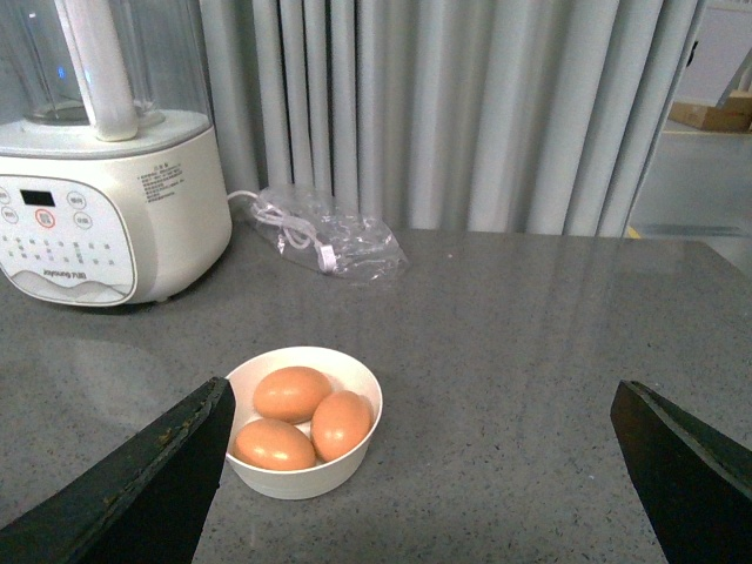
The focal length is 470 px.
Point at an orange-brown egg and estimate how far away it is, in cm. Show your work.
Pixel: (270, 445)
Opposite edges: (273, 469), (277, 420)
Apparent size = √((277 - 273)² + (469 - 420)²) = 49 px
Actual size ≈ 3.3 cm
Depth = focal length · actual size / apparent size = 470 · 3.3 / 49 = 31.7 cm
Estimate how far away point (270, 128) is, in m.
0.667
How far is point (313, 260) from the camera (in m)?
0.598
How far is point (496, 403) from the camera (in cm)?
39.0
